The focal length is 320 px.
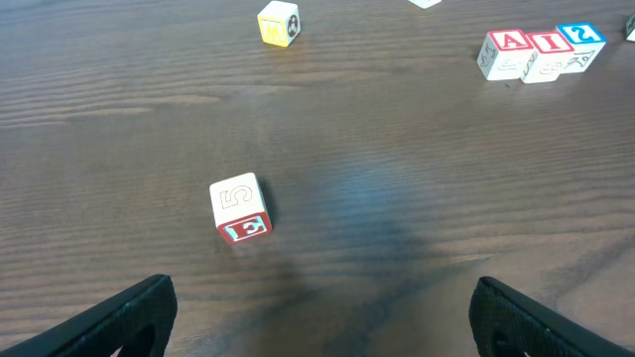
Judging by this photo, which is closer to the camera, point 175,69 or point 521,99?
point 521,99

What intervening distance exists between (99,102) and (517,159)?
14.23 inches

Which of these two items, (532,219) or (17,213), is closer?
(532,219)

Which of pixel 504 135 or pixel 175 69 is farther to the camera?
pixel 175 69

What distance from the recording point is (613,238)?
0.200 metres

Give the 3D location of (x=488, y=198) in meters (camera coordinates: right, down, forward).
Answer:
(0.116, 0.014, 0.221)

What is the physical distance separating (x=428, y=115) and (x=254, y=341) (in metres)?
0.211

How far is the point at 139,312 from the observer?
0.256ft

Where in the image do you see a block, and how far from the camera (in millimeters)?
[504,50], 264 millimeters

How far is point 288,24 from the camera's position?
0.314 m

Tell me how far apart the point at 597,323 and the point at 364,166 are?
0.162 m

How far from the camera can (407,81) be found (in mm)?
291

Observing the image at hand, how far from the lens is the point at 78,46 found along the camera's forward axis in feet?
1.154

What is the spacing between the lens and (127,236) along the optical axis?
0.217 metres

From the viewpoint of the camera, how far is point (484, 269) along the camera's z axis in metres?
0.194

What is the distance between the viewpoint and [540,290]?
18.5 cm

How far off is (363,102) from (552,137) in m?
0.150

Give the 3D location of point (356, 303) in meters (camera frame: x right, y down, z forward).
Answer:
(0.021, 0.073, 0.186)
